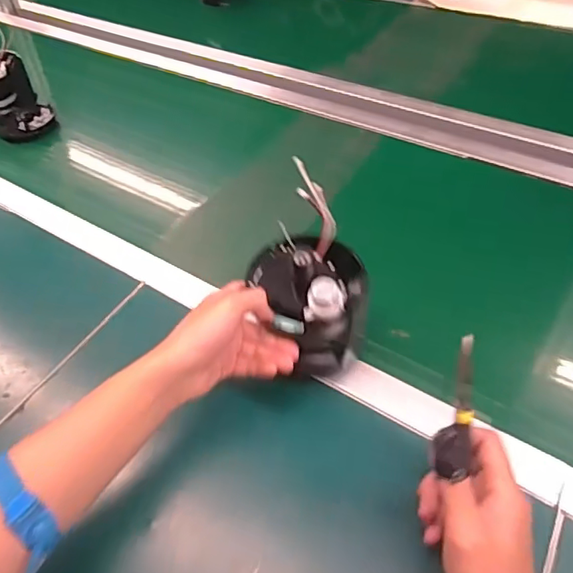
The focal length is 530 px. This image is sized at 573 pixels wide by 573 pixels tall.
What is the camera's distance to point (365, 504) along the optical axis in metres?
0.477

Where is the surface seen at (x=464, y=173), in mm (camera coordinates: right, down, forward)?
(261, -171, 791)

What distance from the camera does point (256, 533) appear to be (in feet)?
1.565

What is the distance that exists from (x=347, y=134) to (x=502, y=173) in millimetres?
237

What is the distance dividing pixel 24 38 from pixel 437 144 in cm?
112.7

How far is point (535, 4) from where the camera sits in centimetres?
111.7

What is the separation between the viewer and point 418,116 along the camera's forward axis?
33.50 inches

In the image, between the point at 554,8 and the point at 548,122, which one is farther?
the point at 554,8

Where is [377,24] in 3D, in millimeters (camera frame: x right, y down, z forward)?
(221, -646, 1247)

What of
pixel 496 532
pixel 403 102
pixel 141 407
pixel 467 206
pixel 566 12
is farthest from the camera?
pixel 566 12

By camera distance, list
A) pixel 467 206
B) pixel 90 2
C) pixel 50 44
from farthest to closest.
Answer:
pixel 90 2 → pixel 50 44 → pixel 467 206

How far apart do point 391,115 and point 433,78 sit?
188 mm

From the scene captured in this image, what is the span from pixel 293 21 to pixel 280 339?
111.0 centimetres

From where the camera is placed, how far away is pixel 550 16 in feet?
3.589

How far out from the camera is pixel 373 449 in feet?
1.631

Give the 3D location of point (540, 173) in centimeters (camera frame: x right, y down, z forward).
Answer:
(34.8, -16.2, 75.1)

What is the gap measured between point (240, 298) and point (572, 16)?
1.046 meters

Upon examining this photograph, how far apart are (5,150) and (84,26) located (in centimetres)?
45.5

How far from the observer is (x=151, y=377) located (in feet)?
1.440

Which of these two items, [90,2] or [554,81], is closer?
[554,81]

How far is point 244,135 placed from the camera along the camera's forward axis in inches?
34.75

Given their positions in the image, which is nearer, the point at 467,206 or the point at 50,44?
the point at 467,206

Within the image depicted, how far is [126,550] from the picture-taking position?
463mm
